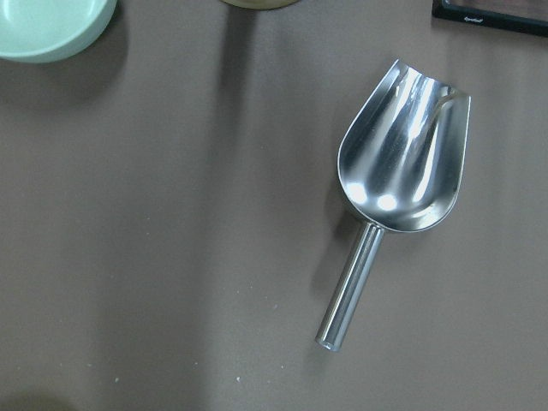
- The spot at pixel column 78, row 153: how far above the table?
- It's 0.0 centimeters up.
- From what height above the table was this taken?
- The camera is at 32.9 centimeters.
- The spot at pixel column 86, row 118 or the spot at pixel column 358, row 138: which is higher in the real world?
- The spot at pixel column 358, row 138 is higher.
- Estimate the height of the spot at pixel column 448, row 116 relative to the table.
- It's 2.0 centimeters up.
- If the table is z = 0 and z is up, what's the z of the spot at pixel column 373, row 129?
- It's 2.4 centimeters up.
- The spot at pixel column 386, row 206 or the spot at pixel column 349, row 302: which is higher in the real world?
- The spot at pixel column 349, row 302 is higher.
